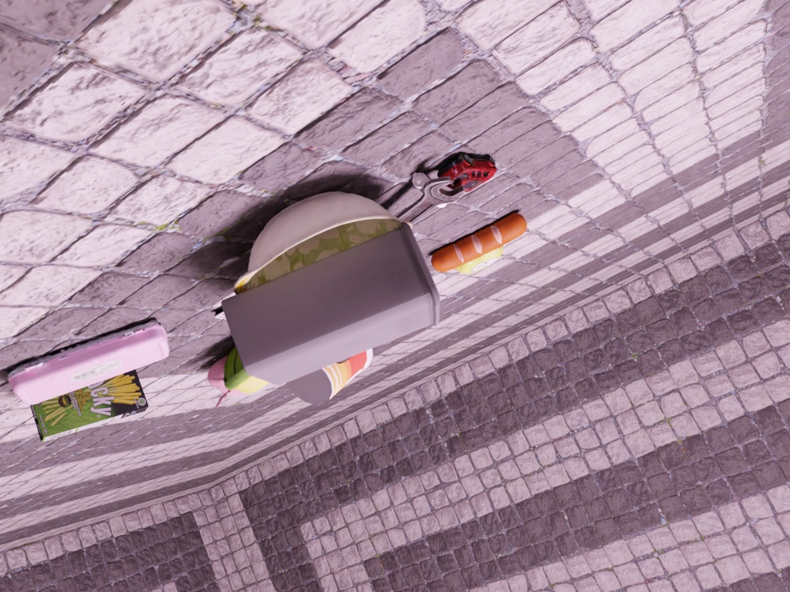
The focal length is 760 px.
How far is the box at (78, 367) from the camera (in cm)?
98.1
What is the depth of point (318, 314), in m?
0.837
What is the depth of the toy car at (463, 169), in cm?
90.4
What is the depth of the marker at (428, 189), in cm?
92.9
